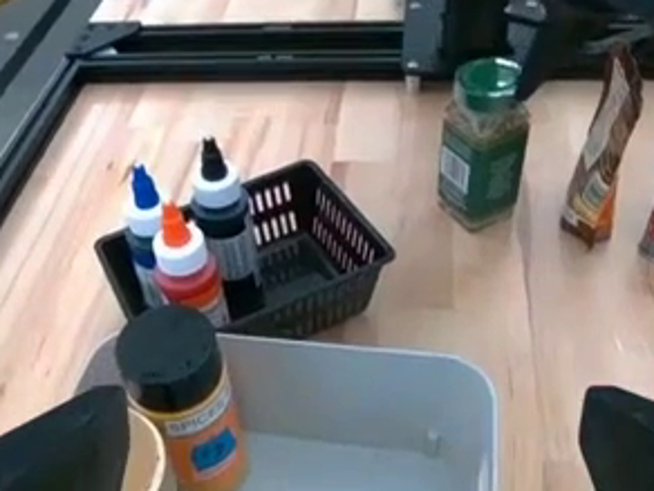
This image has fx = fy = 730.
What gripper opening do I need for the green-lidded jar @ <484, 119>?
5.1 cm
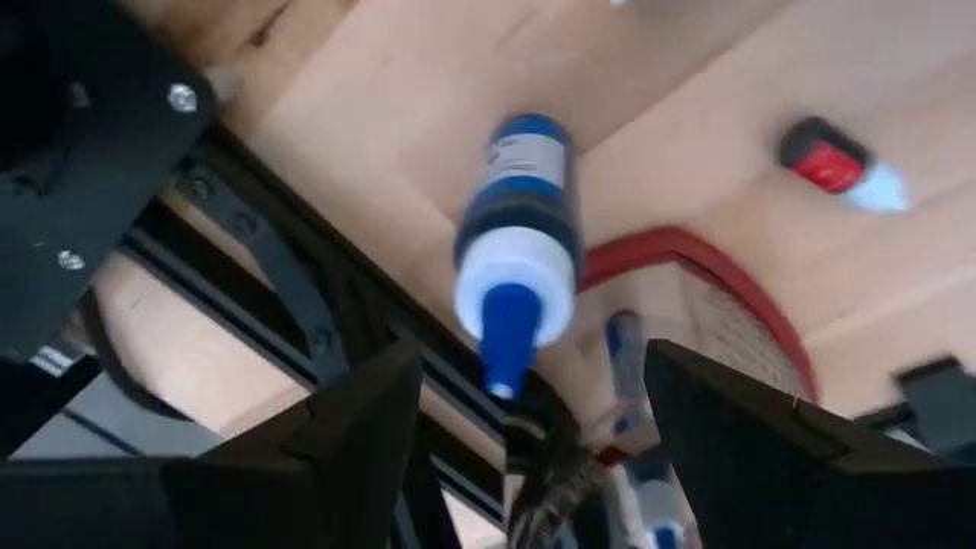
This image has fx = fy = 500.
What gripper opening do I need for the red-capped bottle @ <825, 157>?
1.8 cm
